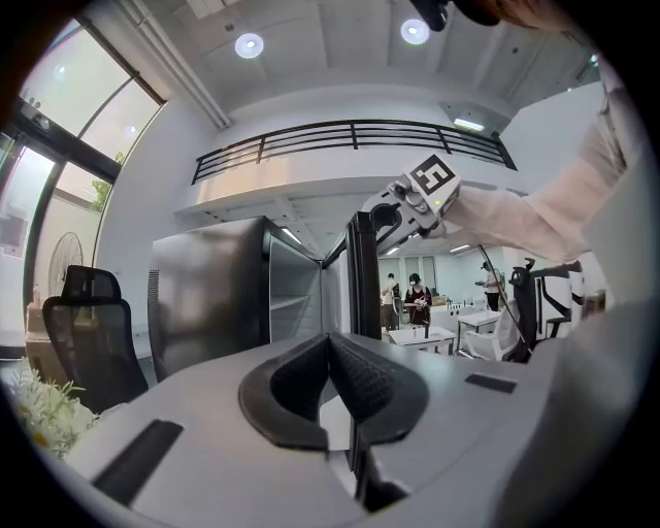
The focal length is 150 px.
(1) Which of these is closer to the viewer: the point at 235,175 or the point at 201,254?
Solution: point at 201,254
(2) Which is closer to where the photo was taken from, the point at 389,155 or the point at 405,223?
Solution: point at 405,223
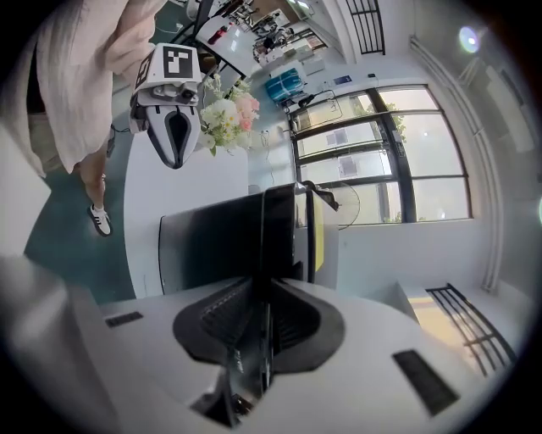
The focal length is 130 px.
(3) Which of these is closer to the viewer: the point at 378,175 or the point at 239,124?
Solution: point at 239,124
(4) Which is closer to where the photo was taken from, the point at 229,133 or the point at 247,112?
Solution: point at 229,133
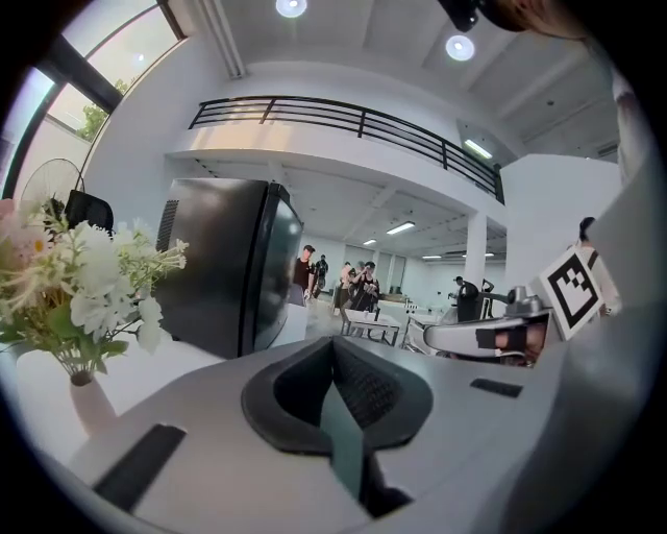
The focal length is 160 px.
(5) Which of these is closer to the viewer: the point at 242,173 or the point at 388,310?
Solution: point at 242,173
(6) Which is closer to where the photo was taken from, the point at 312,131 or the point at 244,225?
Solution: point at 244,225
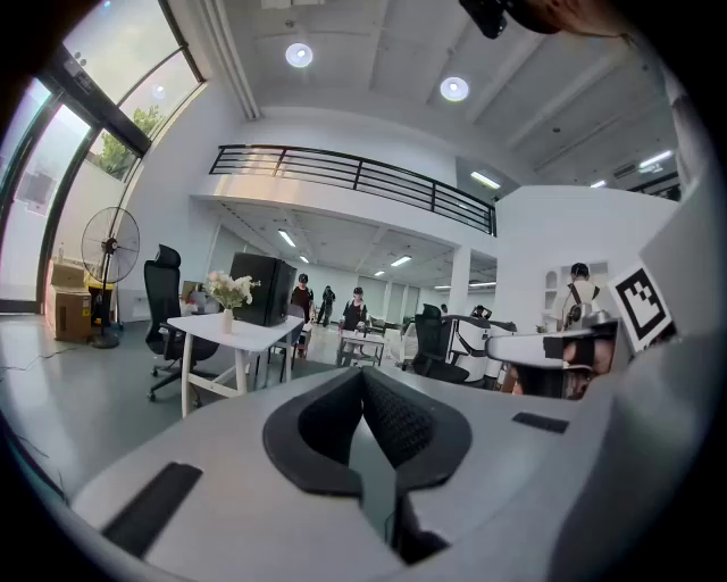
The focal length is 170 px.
(7) Which of these is closer to the viewer: the point at 394,135 or the point at 350,197?
Solution: point at 350,197
(8) Which is closer to where the photo was taken from, the point at 223,259 or the point at 337,309?
Solution: point at 223,259
